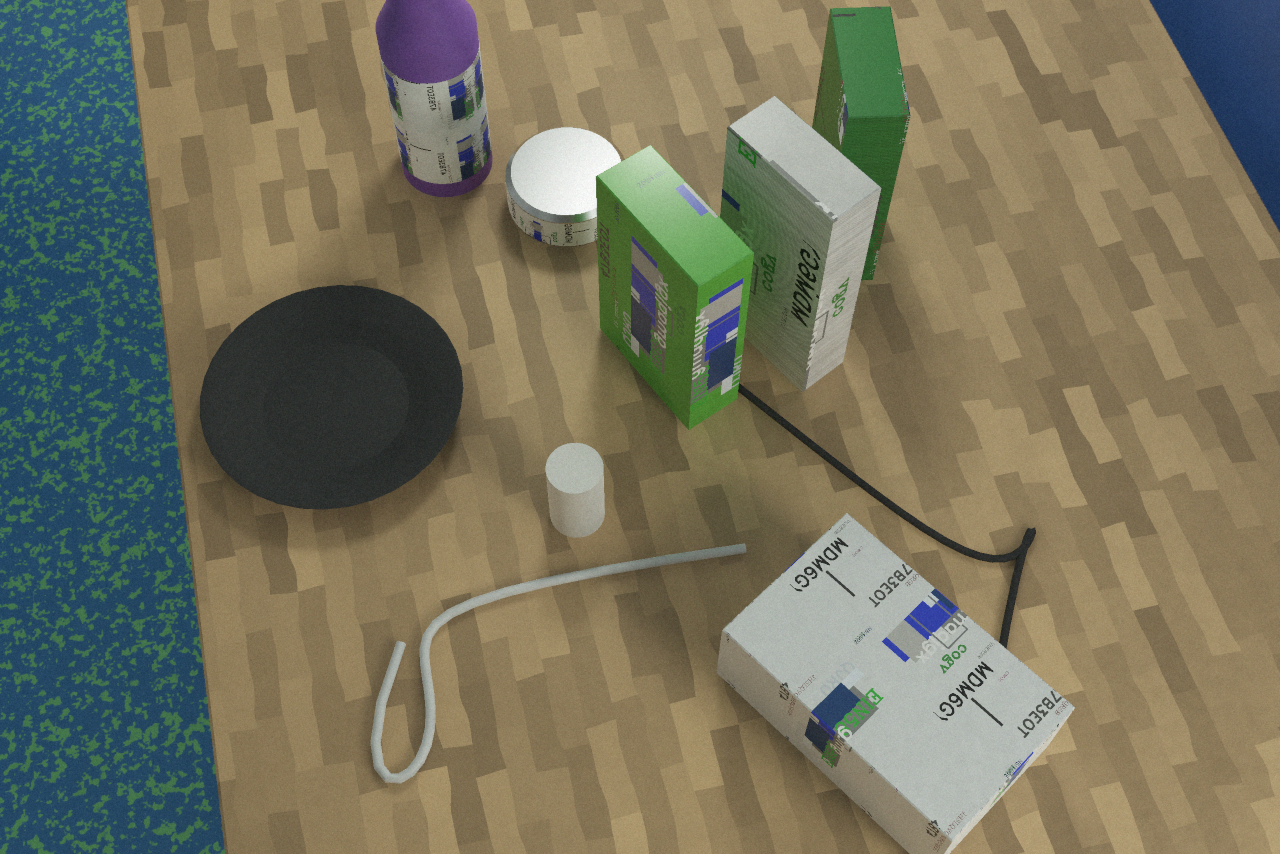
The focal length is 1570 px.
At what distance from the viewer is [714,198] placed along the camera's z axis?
43.88 inches

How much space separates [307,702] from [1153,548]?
527 mm

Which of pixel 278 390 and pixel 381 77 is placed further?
pixel 381 77

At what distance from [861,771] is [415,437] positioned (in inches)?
13.92

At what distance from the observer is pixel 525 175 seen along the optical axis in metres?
1.079

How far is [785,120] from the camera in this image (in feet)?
2.983

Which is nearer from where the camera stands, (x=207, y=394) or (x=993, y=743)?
(x=993, y=743)

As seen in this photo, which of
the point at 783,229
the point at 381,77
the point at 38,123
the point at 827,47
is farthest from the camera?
the point at 38,123

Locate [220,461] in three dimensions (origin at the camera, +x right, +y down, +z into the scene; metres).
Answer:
(-0.263, 0.022, 0.984)

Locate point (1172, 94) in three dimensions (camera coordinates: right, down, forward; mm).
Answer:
(396, -247, 1166)

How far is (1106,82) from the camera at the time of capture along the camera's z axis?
1.171 meters

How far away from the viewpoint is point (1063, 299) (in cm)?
107.3

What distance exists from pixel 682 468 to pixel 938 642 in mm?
213

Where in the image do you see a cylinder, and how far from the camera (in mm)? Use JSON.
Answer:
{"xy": [575, 489], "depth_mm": 930}

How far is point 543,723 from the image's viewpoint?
92.0 cm

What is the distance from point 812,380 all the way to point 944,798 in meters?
0.307

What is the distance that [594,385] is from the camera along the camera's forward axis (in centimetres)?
103.6

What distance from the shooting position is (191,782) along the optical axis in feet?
5.108
